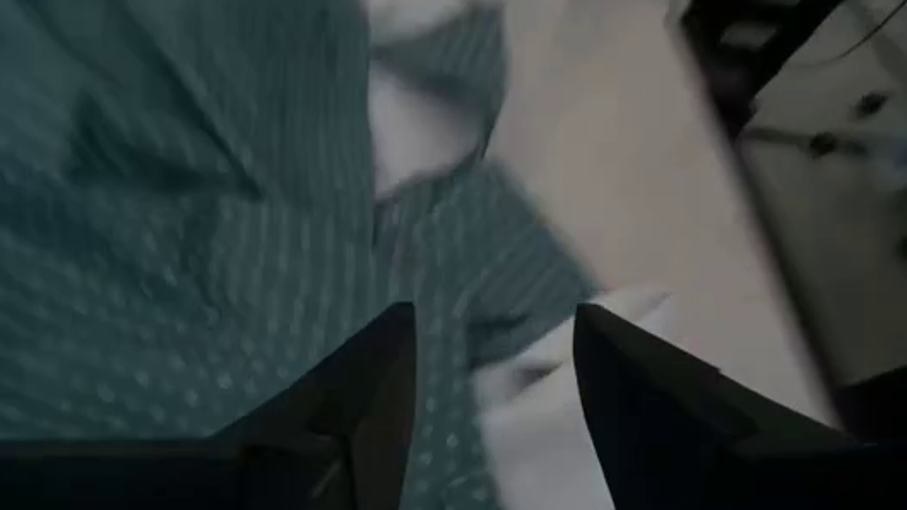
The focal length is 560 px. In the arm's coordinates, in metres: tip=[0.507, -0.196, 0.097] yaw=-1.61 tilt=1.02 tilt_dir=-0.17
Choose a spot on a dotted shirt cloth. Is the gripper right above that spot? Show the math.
Dotted shirt cloth: at (158, 249)
Where the gripper would land: (433, 458)
Gap right in the picture ≈ -0.100 m
Gap up in the picture ≈ 0.061 m
Picture right, in the arm's axes = (cos(yaw), sin(yaw)) = (cos(-1.61), sin(-1.61)) = (-0.039, -0.999)
Picture up, in the arm's axes = (-sin(yaw), cos(yaw)) = (0.999, -0.039)
Move = gap right × picture right + gap up × picture up = -0.100 × (-0.039, -0.999) + 0.061 × (0.999, -0.039) = (0.065, 0.098) m
Goal = tip + move = (0.507, -0.196) + (0.065, 0.098) = (0.572, -0.098) m
Length of the move = √(0.065² + 0.098²) = 0.118 m
Lined up (within 0.02 m)? 0.118 ≥ 0.02, so no
